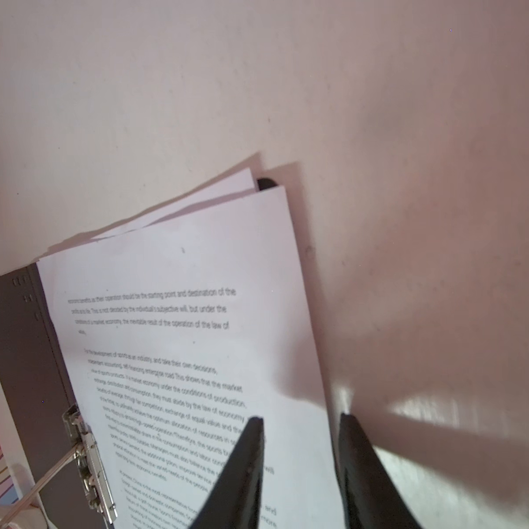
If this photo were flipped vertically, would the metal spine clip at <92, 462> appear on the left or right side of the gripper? Left.
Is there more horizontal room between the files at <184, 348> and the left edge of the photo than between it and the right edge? No.
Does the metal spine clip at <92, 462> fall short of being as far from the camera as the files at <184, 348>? No.
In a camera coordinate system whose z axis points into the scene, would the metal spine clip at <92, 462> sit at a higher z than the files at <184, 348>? Yes.
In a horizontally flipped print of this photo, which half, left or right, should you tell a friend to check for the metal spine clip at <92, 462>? Right.
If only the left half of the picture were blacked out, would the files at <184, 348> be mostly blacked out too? Yes.
